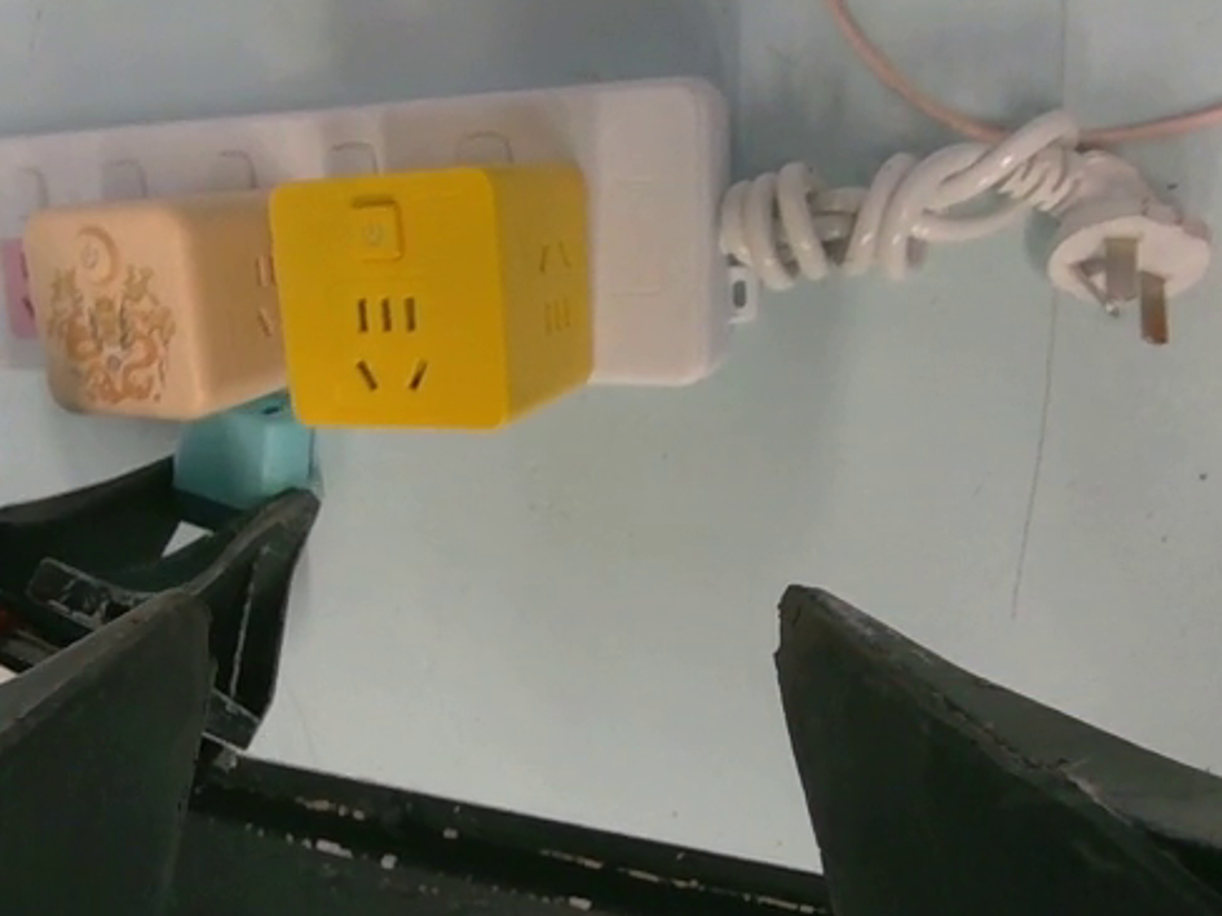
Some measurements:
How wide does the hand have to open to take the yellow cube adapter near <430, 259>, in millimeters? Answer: ~78 mm
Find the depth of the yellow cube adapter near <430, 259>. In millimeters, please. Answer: ~243 mm
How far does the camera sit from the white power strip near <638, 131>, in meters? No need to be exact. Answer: ~0.27 m
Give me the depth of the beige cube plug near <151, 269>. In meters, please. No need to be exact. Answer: ~0.27 m
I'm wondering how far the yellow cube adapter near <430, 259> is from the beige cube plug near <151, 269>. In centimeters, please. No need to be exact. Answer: ~8 cm
